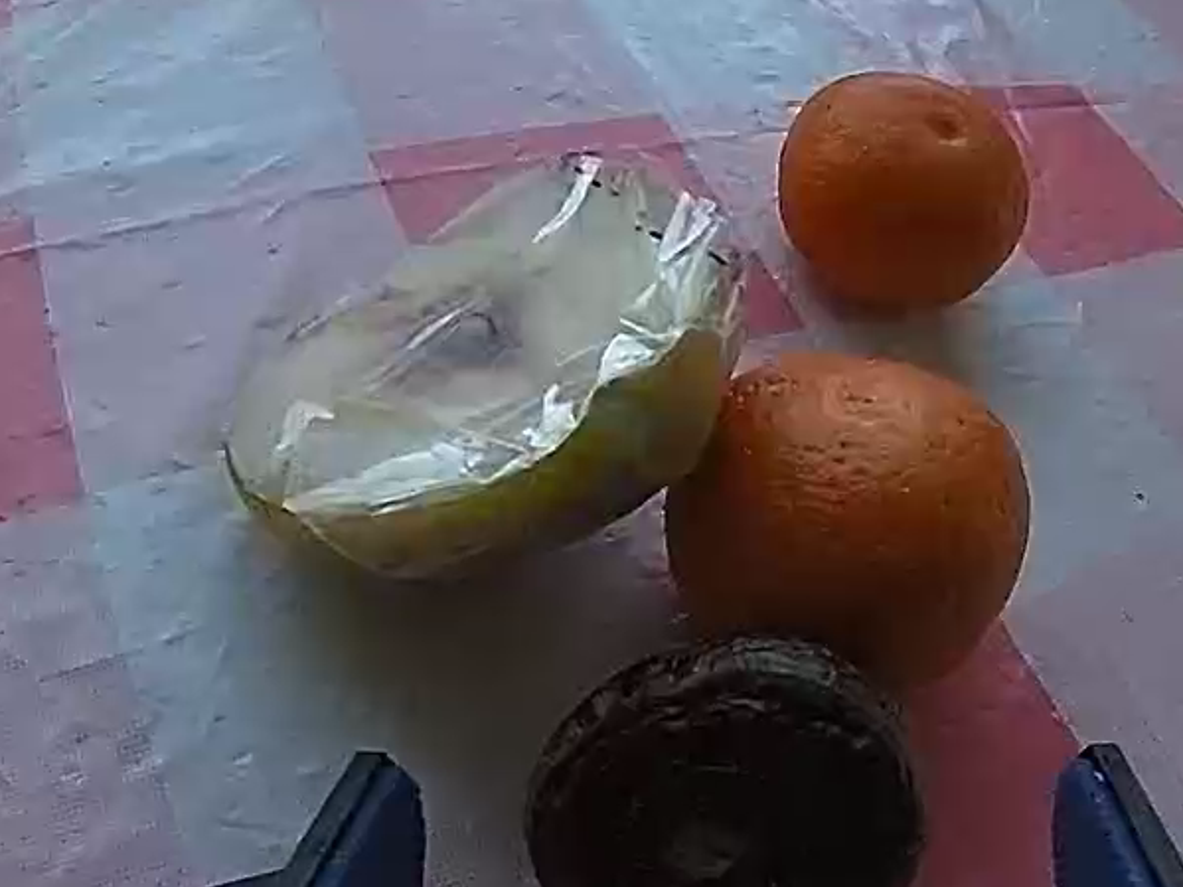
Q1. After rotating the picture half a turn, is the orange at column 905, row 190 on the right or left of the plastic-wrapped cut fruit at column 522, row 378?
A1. left

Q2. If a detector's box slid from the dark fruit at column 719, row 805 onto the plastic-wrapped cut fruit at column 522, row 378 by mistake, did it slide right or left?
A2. left

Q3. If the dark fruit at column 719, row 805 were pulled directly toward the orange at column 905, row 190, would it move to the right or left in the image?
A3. right

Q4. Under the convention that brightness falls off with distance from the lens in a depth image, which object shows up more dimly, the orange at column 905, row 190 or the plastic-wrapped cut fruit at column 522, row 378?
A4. the orange

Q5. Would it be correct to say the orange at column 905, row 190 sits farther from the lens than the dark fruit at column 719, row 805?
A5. yes

